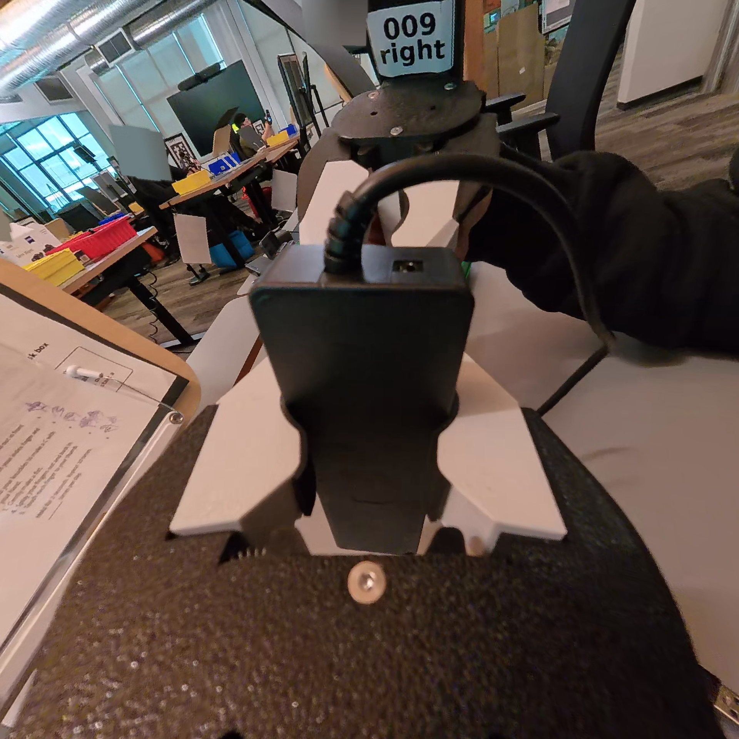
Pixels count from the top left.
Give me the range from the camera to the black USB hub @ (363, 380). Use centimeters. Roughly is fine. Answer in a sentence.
Along the camera's viewing axis, the black USB hub @ (363, 380) is 8 cm out.

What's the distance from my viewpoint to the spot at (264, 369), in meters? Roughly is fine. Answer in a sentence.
The spot at (264, 369) has a depth from the camera of 0.11 m.

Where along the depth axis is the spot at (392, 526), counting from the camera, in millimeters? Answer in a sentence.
The spot at (392, 526) sits 125 mm from the camera.

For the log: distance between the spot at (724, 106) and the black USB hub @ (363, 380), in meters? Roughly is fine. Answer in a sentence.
The distance separating the spot at (724, 106) and the black USB hub @ (363, 380) is roughly 4.02 m.

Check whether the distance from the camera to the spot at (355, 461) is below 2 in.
No

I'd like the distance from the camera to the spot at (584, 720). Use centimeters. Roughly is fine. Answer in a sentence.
The depth of the spot at (584, 720) is 4 cm.

